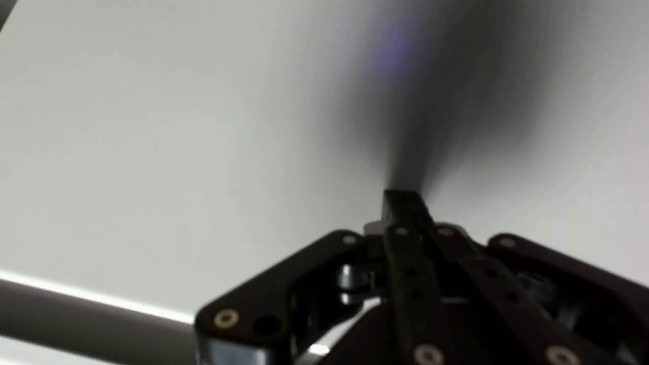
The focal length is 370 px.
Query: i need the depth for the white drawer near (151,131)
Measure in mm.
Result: 187 mm
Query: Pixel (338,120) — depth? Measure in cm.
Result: 18.3 cm
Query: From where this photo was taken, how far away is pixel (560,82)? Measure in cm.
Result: 17.4 cm
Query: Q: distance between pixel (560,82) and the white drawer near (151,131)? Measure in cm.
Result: 19.9 cm
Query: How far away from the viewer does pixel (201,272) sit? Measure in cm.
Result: 20.9 cm
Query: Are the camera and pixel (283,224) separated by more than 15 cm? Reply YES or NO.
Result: YES
